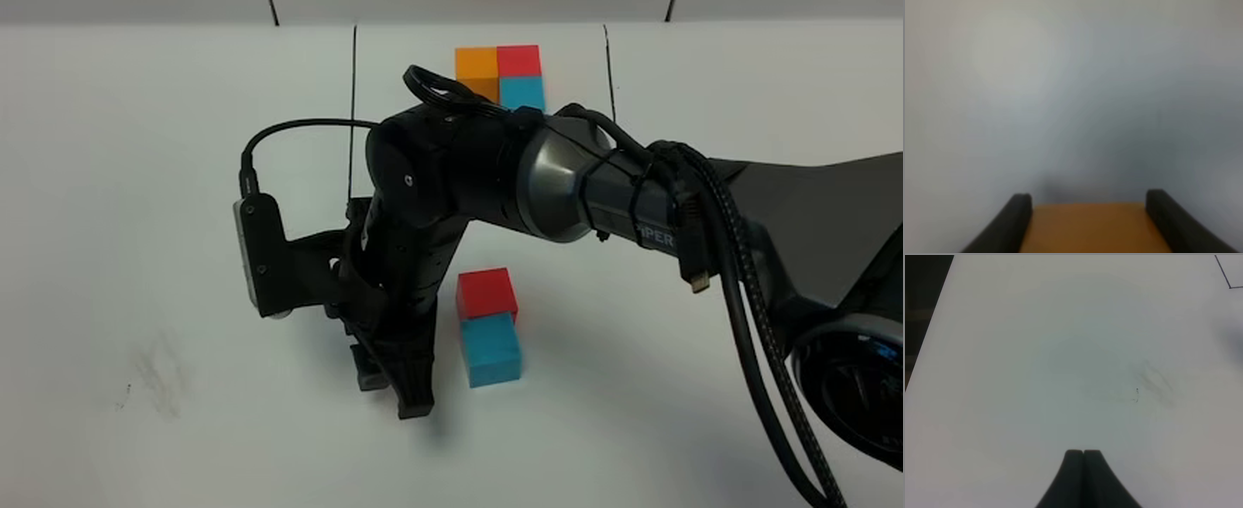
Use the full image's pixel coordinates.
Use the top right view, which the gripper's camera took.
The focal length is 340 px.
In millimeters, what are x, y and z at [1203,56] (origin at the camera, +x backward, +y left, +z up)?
(-159, -61, 33)

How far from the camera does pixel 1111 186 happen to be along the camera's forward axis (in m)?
0.163

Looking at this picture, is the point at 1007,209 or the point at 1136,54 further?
the point at 1136,54

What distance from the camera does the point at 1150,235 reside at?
110 mm

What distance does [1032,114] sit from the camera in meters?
0.156

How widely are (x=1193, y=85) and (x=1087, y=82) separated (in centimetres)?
5.1

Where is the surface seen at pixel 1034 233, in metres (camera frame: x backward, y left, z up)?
(-0.110, 0.013, -0.035)

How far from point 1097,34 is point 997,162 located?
0.075 metres

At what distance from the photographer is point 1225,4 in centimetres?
15.6

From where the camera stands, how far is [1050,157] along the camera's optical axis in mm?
159

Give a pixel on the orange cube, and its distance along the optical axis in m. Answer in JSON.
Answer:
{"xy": [1094, 229], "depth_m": 0.111}

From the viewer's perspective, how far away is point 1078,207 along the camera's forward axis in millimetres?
126

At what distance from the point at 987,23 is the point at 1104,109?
0.065m

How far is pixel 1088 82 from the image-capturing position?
15.6cm

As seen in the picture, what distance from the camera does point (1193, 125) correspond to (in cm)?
16.2

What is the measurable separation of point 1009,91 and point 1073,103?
29 mm

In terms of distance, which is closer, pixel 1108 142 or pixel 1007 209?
pixel 1007 209
